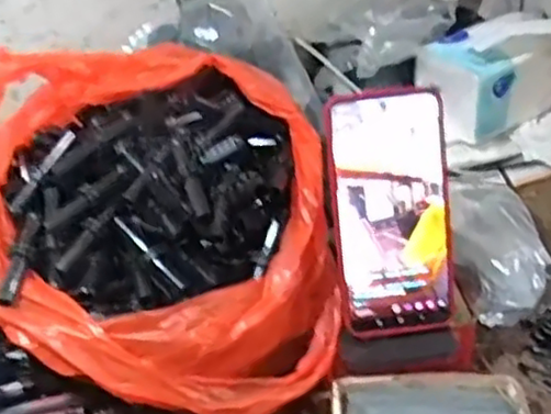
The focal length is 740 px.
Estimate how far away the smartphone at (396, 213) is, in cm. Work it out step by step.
Edge pixels: (382, 89), (399, 332)
Physical size parallel to the image plane: about 16.5 cm
Size in the image = sqrt((399 - 382)^2 + (332 - 89)^2) = 244 px
Distance from the camera = focal length * physical size / size in the image = 740 * 16.5 / 244 = 50.0 cm
